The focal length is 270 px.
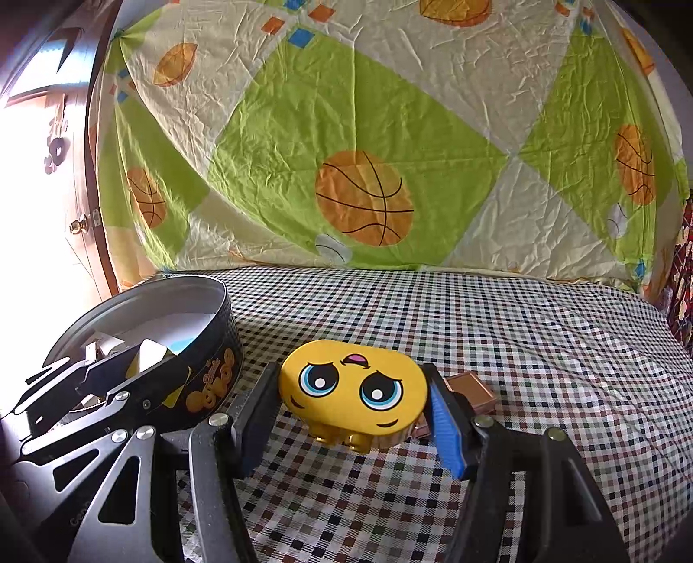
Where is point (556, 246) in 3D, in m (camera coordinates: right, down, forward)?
(0.354, -0.089, 0.348)

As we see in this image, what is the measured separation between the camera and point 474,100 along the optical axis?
0.928 feet

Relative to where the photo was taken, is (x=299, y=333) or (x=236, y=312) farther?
(x=236, y=312)

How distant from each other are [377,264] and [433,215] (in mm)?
131

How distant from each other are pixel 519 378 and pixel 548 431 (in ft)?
0.589

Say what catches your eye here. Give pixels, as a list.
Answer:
- round tin (217, 312)

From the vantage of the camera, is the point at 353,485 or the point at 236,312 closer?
the point at 353,485

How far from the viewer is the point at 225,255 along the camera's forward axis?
1.690ft

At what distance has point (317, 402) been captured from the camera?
0.322 feet

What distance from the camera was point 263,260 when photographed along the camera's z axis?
51.3 cm

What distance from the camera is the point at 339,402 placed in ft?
0.320

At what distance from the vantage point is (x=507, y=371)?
219 mm

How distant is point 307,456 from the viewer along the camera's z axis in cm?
16.4

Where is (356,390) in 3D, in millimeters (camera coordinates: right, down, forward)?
(3, 36, 100)

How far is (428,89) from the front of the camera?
0.957 feet

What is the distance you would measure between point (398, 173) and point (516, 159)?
193 millimetres

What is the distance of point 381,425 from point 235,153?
1.562 ft

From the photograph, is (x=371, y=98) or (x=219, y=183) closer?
(x=371, y=98)
